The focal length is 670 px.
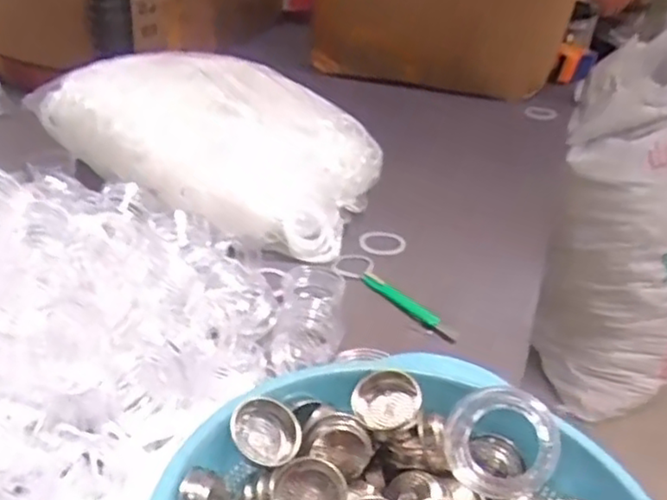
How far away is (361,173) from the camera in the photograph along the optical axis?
2.991ft

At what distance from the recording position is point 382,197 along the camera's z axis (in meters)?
1.622

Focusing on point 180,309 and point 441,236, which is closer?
point 180,309

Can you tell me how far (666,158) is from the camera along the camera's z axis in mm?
1477

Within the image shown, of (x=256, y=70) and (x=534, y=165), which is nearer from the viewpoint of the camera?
(x=256, y=70)

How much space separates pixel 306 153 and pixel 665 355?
1.170m

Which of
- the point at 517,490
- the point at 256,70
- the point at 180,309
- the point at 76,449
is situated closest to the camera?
the point at 517,490

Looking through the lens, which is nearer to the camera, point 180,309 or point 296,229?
point 180,309

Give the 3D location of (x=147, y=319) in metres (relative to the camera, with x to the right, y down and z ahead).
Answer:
(-0.155, 0.058, 0.548)

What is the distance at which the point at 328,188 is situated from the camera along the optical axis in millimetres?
872

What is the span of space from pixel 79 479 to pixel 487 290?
4.540 ft

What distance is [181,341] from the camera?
0.549 m

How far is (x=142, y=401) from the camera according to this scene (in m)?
0.517

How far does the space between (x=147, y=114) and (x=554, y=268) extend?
1106mm

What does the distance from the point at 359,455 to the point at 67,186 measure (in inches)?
23.06

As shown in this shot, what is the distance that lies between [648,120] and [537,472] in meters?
1.238

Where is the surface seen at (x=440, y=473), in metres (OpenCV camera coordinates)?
(0.070, 0.148, 0.437)

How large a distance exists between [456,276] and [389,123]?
0.432 meters

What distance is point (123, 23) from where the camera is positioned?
116.8 cm

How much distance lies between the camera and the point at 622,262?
1560 millimetres

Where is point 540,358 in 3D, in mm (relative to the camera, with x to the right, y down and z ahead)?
(533, 286, 1764)

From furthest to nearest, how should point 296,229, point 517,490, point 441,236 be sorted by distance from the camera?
1. point 441,236
2. point 296,229
3. point 517,490

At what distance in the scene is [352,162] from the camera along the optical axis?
0.917m
